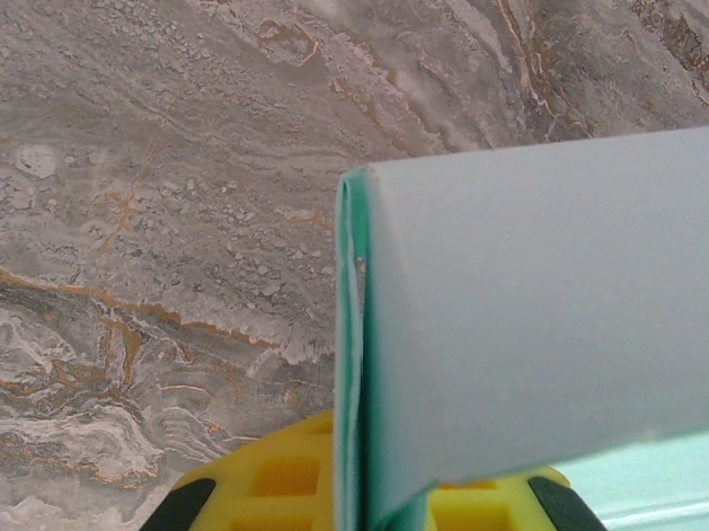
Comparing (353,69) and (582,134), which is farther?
(582,134)

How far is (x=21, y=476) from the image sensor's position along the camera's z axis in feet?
0.435

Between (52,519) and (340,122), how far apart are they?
0.539ft

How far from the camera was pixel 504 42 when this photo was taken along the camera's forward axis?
206mm

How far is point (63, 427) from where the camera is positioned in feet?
0.449

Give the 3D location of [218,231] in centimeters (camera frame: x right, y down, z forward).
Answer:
(-4.8, -1.2, 15.6)

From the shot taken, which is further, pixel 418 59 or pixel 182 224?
pixel 418 59

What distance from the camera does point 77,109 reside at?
0.142m

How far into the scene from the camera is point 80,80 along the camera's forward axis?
0.467 ft

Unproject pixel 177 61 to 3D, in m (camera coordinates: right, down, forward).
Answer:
(-0.061, -0.071, 0.153)

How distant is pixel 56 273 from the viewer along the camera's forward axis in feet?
0.453

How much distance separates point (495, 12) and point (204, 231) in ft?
0.547

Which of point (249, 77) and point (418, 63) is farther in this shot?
point (418, 63)

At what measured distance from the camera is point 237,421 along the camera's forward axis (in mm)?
156

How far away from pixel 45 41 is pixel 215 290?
94 millimetres

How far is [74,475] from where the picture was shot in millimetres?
137

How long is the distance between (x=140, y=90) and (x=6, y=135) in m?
0.041

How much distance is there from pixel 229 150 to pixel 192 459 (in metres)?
0.108

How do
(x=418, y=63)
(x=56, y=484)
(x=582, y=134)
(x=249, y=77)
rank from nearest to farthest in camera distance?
(x=56, y=484), (x=249, y=77), (x=418, y=63), (x=582, y=134)

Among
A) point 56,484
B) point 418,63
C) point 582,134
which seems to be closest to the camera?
point 56,484

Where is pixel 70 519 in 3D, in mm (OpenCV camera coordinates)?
(-88, 78, 136)

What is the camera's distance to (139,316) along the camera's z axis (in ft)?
0.478
